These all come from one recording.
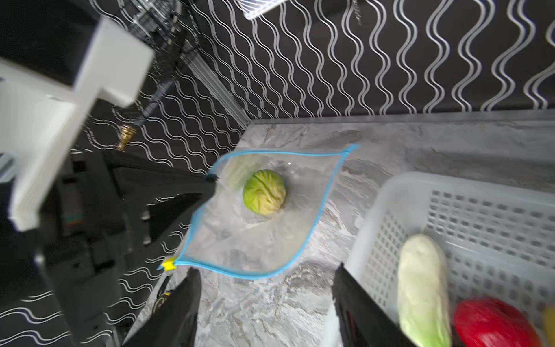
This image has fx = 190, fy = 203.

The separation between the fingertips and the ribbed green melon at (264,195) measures 31.4 centimetres.
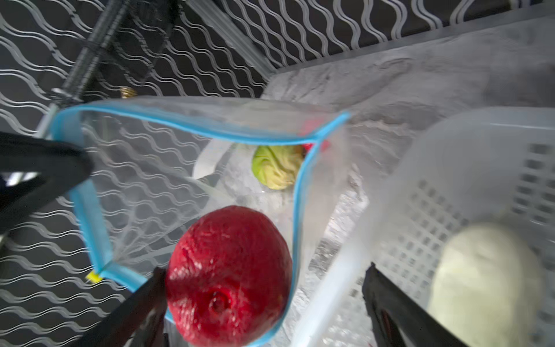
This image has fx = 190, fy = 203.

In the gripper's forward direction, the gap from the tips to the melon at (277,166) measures 23.6 centimetres.
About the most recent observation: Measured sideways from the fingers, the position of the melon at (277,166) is 2.0 centimetres right.
